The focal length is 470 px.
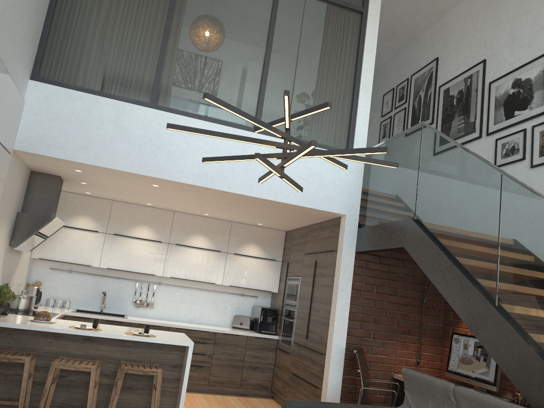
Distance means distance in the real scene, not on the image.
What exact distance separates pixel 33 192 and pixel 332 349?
12.2ft

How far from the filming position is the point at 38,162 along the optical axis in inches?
190

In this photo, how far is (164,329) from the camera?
6285 mm

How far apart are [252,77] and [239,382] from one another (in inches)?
160

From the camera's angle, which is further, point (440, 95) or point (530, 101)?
point (440, 95)

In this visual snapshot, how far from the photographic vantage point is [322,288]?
557 centimetres

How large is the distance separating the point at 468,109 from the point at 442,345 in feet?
9.29

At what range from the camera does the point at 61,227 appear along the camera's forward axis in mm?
5795

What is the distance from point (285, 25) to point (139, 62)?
174cm

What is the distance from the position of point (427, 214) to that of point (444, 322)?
191cm

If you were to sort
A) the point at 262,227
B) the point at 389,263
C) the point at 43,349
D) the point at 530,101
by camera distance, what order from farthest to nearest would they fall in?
the point at 262,227 → the point at 389,263 → the point at 530,101 → the point at 43,349

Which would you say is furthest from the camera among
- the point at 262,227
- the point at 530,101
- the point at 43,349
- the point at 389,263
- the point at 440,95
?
the point at 262,227

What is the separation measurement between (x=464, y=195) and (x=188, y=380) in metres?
4.38

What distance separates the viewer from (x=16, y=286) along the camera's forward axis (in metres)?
5.71

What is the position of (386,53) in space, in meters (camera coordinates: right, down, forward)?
(1.92, -2.51, 7.89)

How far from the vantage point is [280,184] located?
5.13 m

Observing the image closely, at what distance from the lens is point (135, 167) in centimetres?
469

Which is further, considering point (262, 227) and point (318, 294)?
point (262, 227)

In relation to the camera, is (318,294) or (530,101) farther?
(318,294)

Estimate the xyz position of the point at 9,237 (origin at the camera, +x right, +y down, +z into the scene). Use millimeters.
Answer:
(-2745, 353, 4923)

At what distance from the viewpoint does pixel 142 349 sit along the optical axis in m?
4.68

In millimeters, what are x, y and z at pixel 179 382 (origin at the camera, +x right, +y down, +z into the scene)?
(-933, 1793, 4739)

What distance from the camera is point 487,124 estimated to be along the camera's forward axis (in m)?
5.34
